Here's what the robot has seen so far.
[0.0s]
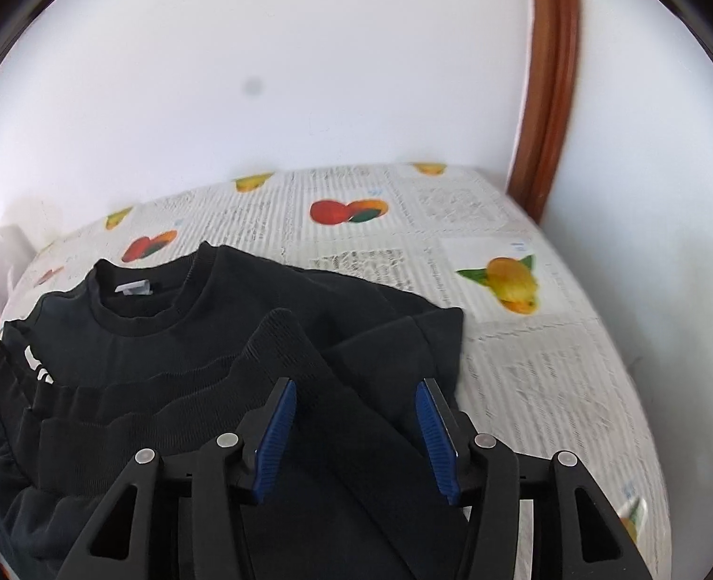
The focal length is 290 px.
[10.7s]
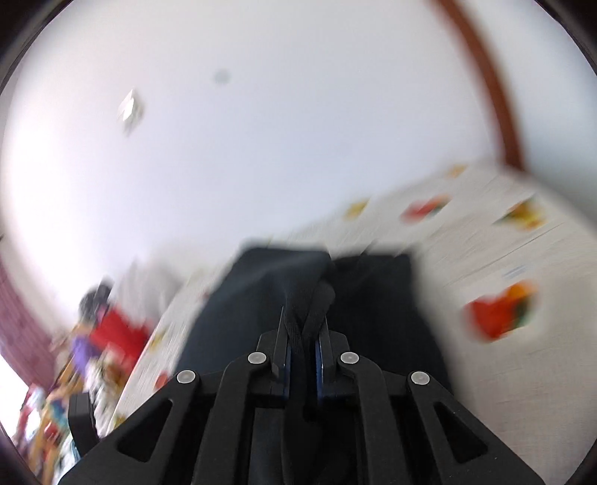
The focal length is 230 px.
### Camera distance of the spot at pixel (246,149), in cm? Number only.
44.4

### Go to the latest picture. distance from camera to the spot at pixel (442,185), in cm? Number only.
36.4

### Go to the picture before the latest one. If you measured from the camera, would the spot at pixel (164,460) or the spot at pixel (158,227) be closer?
spot at pixel (164,460)

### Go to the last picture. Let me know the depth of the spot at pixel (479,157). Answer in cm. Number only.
37.3

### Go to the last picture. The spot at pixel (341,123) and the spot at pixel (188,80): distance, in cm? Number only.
36.3

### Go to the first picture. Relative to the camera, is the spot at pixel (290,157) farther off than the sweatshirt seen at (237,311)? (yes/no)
yes

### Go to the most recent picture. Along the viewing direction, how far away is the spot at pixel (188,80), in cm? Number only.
36.2

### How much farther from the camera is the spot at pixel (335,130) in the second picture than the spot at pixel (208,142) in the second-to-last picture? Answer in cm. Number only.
8.2

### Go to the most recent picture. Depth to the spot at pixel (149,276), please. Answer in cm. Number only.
60.0

